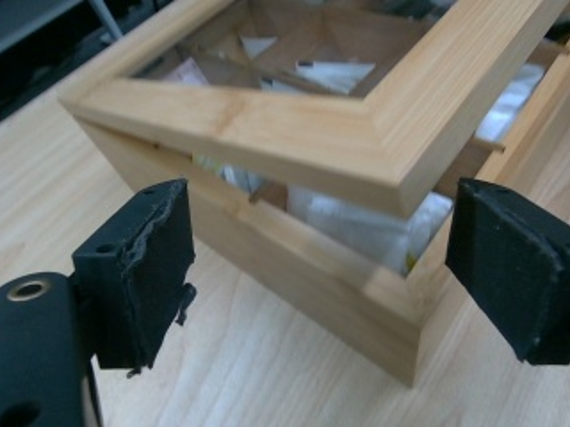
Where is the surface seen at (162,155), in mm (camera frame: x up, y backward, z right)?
(28, -192, -60)

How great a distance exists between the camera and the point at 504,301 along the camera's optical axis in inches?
2.99

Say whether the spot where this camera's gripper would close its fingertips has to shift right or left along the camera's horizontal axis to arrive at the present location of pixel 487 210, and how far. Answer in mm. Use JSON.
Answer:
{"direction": "right", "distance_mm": 30}

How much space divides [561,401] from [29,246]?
1.079 feet

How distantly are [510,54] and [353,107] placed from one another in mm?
52

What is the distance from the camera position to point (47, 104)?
40.7 centimetres

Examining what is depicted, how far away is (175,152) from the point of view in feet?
0.625

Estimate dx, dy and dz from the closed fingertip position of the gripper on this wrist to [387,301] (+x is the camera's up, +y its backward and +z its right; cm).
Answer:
(-2.6, -0.9, 1.9)

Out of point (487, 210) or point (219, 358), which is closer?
point (487, 210)

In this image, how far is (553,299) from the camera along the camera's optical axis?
6.4cm

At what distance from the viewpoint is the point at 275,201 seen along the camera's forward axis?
0.162m

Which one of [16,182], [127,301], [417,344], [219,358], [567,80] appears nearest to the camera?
[127,301]

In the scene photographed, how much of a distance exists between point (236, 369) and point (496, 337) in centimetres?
12.5

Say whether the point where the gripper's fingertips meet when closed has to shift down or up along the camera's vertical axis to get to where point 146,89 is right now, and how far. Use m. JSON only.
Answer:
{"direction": "up", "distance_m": 0.062}

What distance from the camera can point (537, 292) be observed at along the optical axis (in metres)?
0.067

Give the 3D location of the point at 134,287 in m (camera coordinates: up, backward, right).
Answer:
(-0.014, -0.076, -0.029)

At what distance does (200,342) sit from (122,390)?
1.80 inches

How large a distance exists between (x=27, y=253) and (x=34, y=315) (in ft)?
0.848

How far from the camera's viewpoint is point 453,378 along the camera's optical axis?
0.169m

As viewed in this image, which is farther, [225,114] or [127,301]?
[225,114]

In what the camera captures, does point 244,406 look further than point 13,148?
No

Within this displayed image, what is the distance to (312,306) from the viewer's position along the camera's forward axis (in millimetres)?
181

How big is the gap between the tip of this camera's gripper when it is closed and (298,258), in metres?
0.036

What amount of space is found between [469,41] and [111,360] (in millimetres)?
130

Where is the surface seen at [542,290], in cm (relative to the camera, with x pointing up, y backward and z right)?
(-1.4, -6.6, 4.5)

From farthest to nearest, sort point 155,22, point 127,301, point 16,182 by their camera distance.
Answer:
1. point 16,182
2. point 155,22
3. point 127,301

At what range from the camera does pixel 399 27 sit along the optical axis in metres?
0.214
